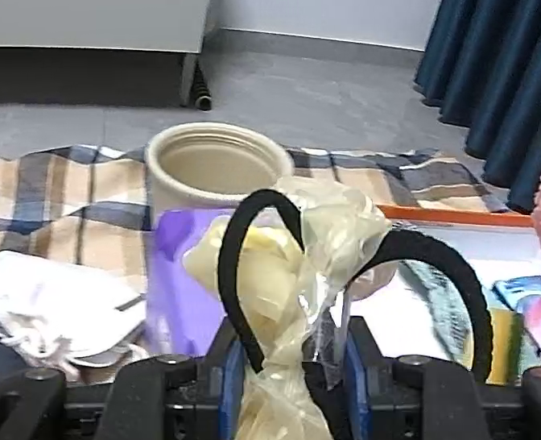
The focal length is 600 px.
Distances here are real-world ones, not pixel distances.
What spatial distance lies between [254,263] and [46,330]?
0.494 ft

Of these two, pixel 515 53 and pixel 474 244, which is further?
pixel 515 53

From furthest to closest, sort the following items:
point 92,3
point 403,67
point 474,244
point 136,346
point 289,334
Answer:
point 403,67, point 92,3, point 474,244, point 136,346, point 289,334

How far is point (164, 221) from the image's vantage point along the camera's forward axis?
261mm

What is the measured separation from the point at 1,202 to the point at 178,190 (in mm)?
165

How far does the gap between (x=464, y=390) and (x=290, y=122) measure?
3.824ft

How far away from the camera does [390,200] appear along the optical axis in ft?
1.445

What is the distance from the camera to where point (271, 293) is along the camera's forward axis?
0.137 m

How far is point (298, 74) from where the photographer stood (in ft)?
4.685

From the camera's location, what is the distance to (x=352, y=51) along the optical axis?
4.980ft

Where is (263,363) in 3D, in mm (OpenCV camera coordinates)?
(-2, 32, 131)

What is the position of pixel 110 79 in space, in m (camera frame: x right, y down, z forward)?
(-0.345, -0.299, 1.242)

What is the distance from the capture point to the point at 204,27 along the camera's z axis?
1.016 m

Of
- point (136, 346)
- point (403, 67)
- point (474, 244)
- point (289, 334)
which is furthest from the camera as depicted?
point (403, 67)

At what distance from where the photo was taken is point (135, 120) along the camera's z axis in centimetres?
113.6

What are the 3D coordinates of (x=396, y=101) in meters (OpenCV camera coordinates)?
(0.304, -0.285, 1.421)

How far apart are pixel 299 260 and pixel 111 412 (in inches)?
2.58

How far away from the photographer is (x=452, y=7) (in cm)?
131.2

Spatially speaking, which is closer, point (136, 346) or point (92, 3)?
point (136, 346)

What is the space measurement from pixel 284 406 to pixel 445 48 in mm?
1363

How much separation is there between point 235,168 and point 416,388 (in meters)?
0.233

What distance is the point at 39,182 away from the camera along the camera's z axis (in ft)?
1.259

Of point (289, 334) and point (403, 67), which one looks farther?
point (403, 67)
